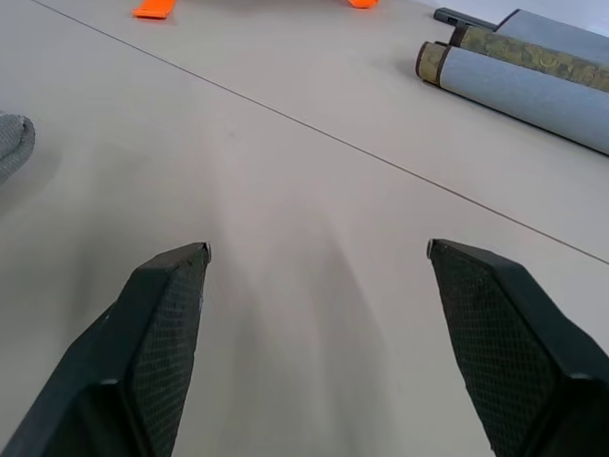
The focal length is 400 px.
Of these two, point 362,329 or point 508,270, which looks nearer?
point 508,270

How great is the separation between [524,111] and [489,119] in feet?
0.084

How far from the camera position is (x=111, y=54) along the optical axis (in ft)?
0.923

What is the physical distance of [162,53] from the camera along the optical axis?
274mm

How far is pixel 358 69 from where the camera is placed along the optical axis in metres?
0.320

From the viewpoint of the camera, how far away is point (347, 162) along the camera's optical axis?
0.220 m

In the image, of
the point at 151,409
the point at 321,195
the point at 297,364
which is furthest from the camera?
the point at 321,195

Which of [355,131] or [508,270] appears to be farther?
[355,131]

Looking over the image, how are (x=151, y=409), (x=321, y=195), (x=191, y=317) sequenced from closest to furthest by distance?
(x=151, y=409), (x=191, y=317), (x=321, y=195)

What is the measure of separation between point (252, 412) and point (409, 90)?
0.273 meters

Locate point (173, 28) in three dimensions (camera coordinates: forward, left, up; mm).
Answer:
(310, 104, 159)

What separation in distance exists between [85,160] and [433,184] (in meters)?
0.176

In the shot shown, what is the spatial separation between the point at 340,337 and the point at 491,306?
0.070m

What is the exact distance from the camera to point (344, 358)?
5.07 inches

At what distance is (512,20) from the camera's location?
388mm

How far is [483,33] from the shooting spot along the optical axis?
32.8cm

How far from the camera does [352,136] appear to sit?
0.784 feet

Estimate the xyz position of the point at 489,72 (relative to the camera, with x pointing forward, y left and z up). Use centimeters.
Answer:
(30.0, -14.2, 12.0)

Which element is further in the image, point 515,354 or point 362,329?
point 362,329

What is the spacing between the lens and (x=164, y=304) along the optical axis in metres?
0.068

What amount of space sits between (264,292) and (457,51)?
0.844ft

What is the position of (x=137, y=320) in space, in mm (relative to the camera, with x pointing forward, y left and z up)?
(63, 27, -15)

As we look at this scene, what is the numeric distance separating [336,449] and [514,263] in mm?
70
